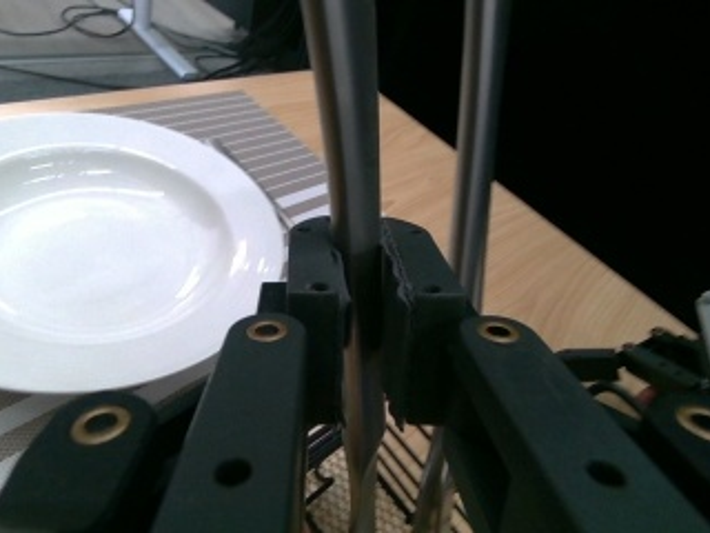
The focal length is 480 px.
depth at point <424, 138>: 20.9 in
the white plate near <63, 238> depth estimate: 10.7 in
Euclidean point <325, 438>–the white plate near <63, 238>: 7.4 in
